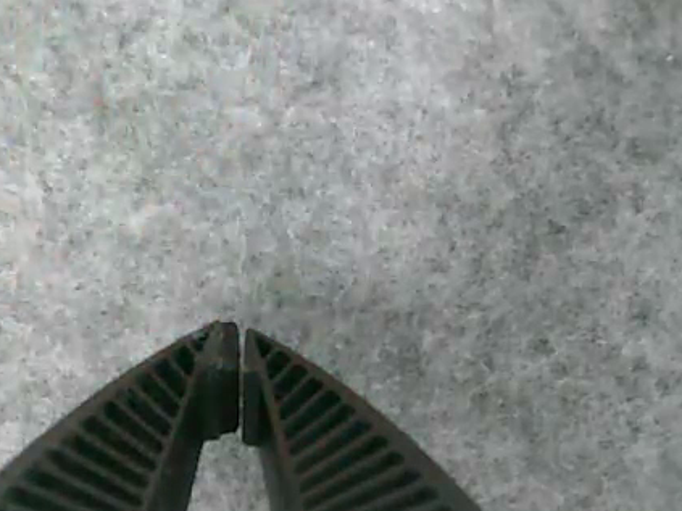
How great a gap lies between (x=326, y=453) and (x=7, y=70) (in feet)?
0.310

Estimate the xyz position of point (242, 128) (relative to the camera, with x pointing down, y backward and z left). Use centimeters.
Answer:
(-2.4, -13.7, 1.9)

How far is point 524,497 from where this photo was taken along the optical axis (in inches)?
5.45

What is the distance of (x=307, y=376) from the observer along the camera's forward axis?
0.371ft

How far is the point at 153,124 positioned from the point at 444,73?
0.056 metres

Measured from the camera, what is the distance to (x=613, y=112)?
0.467 ft

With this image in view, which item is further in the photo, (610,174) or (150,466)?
(610,174)

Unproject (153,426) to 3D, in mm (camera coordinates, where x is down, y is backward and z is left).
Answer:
(24, -103, 26)

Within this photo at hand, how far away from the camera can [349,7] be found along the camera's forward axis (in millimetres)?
139

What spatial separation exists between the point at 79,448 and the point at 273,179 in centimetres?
6.2

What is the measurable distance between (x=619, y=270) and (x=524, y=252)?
17 millimetres

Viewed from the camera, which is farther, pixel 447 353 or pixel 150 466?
pixel 447 353

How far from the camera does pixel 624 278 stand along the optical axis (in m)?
0.142

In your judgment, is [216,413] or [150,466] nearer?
[150,466]

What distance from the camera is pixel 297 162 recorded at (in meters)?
0.137

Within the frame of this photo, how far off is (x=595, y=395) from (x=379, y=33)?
7.8 cm

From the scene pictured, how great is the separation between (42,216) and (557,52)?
10.2cm

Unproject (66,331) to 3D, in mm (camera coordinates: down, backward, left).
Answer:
(14, -133, 51)

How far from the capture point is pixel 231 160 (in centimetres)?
13.6

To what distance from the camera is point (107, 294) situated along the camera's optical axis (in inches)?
5.28

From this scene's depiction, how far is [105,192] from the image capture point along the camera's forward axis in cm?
13.5
